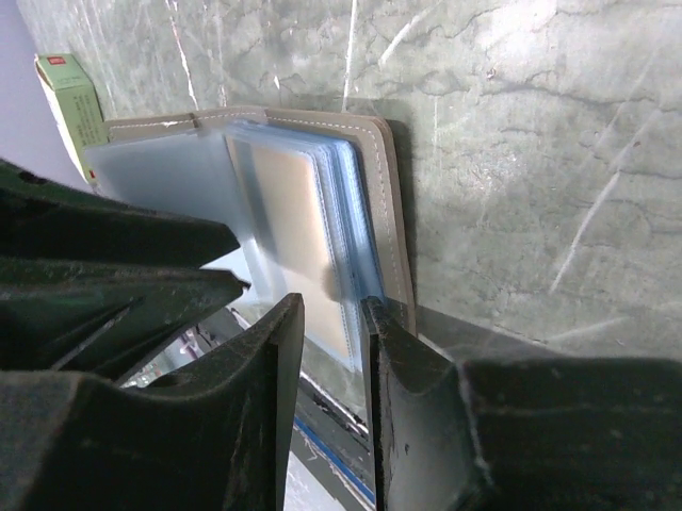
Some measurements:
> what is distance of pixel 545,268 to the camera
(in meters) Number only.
0.096
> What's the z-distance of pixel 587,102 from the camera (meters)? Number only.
0.075
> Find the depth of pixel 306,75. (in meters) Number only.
0.135
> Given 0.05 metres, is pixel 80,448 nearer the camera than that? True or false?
true
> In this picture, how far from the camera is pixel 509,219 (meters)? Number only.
0.098
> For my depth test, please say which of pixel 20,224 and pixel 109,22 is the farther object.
pixel 109,22
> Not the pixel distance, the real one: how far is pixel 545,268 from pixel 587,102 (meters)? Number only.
0.037
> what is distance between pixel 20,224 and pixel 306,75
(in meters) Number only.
0.124
